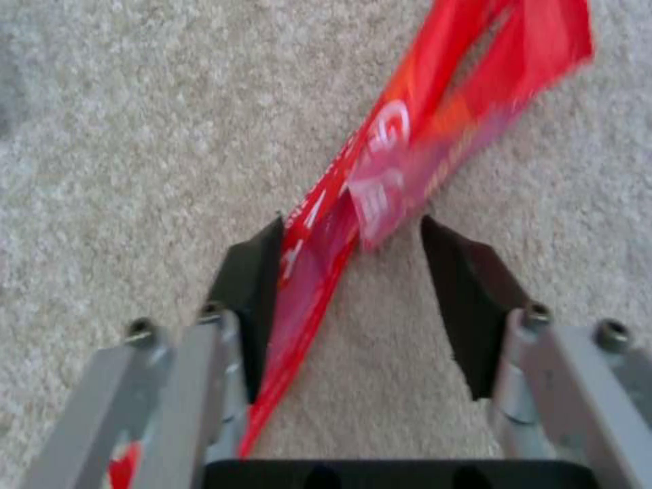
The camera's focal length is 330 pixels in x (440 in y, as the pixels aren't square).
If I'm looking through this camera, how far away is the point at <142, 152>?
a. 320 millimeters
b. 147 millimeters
b.
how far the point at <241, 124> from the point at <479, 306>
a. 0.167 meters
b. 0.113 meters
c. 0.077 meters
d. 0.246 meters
b.
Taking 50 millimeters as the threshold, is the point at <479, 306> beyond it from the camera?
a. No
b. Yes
b.
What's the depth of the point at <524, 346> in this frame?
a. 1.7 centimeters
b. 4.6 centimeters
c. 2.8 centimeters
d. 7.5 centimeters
d.
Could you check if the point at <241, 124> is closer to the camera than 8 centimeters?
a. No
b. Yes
a.
